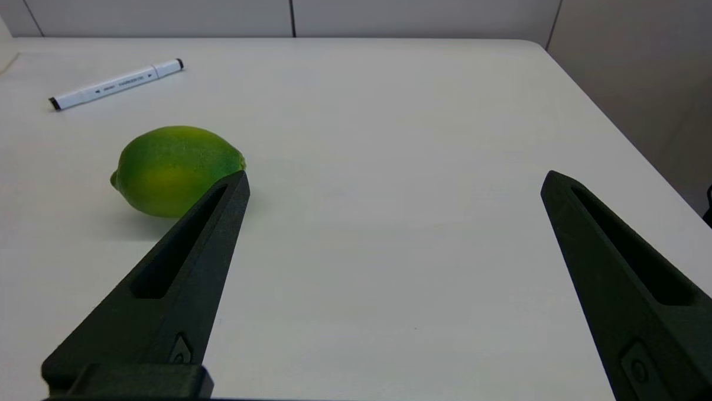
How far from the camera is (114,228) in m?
0.309

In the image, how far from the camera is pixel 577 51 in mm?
605

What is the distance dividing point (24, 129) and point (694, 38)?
36.18 inches

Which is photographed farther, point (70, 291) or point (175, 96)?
point (175, 96)

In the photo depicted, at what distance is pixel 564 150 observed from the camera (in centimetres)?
37.7

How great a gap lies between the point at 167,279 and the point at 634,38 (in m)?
0.738

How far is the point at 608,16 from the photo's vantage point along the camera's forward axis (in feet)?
1.853

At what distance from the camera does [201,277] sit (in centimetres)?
9.1

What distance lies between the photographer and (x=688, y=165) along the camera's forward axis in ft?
2.494

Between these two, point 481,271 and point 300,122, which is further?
point 300,122

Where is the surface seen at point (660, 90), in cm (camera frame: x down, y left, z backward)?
(-18.8, -51.9, -64.1)

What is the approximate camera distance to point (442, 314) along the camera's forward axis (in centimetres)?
24.6

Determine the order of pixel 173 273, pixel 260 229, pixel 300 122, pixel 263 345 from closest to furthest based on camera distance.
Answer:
pixel 173 273
pixel 263 345
pixel 260 229
pixel 300 122

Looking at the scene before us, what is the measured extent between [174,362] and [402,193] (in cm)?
26.9

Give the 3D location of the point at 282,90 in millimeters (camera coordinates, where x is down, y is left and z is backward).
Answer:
(-138, 93, -481)

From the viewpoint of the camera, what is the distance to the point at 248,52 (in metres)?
0.580

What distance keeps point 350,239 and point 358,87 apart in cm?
25.9

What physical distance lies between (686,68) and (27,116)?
0.947 meters

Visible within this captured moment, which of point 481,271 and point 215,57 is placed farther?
point 215,57

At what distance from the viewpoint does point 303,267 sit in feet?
0.909

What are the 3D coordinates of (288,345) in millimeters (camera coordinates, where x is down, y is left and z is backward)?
(89, 41, -234)

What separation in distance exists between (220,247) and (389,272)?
182 millimetres

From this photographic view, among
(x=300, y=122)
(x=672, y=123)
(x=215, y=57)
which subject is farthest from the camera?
(x=672, y=123)
